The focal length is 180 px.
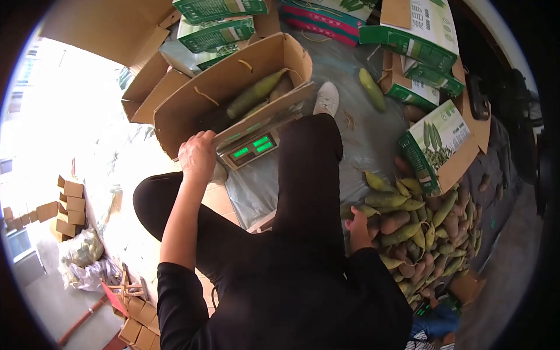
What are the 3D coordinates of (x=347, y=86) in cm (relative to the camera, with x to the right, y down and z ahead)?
(28.4, -37.1, 65.3)

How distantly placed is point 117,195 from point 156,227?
0.885 meters

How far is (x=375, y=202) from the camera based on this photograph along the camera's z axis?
0.659m

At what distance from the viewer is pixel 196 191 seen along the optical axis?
31.8 centimetres

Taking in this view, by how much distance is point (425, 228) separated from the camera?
610 millimetres

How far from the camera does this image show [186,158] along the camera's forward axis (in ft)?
1.060

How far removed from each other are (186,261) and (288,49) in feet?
1.698

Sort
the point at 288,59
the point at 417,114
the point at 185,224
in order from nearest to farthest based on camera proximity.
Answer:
the point at 185,224 → the point at 288,59 → the point at 417,114

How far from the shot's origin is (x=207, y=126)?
1.705ft

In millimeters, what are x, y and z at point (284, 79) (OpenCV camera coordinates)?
(16, -299, 507)

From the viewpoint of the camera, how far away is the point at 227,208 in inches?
29.92

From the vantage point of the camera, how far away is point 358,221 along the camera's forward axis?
0.589m

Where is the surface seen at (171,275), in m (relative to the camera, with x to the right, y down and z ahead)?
(-0.191, 0.179, 0.239)

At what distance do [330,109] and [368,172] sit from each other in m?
0.301

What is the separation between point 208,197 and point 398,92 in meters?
0.930

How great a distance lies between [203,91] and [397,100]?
2.563 ft

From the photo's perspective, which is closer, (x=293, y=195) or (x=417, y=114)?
(x=293, y=195)

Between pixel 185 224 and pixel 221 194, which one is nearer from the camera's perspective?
pixel 185 224

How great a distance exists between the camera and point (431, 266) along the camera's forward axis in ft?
1.733

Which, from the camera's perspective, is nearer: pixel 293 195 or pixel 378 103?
pixel 293 195

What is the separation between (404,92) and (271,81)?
0.535m

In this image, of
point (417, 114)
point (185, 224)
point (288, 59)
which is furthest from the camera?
point (417, 114)

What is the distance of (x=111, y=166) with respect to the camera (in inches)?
29.63
